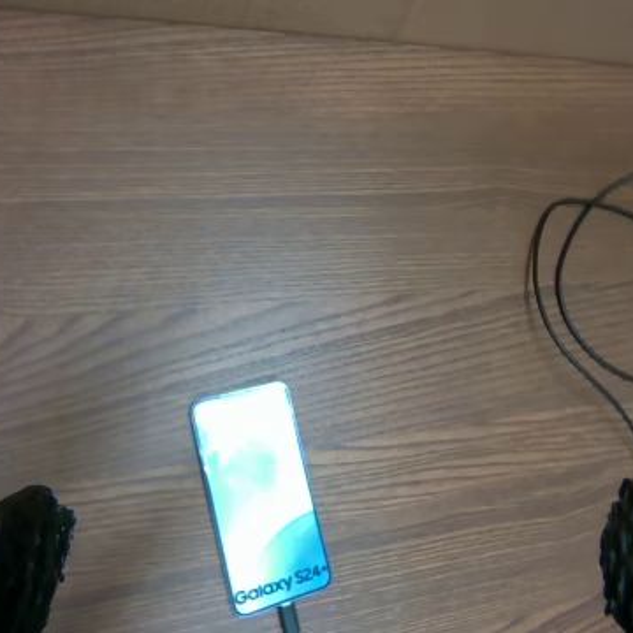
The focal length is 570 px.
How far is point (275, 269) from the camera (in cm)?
47.6
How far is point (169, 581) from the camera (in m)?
0.403
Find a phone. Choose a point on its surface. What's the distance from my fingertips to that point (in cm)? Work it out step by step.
Where the fingertips would meet: pixel (337, 519), depth: about 9.5 cm
Phone: pixel (245, 424), depth: about 43.4 cm
Forward = object depth - fingertip depth = 43.4 - 9.5 = 33.9 cm
Right of the fingertips: about -7.3 cm
Down from the fingertips: about 4.8 cm
Total distance = sqrt(forward^2 + right^2 + down^2) = sqrt(33.9^2 + (-7.3)^2 + 4.8^2) = 35.0 cm
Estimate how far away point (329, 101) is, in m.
0.528
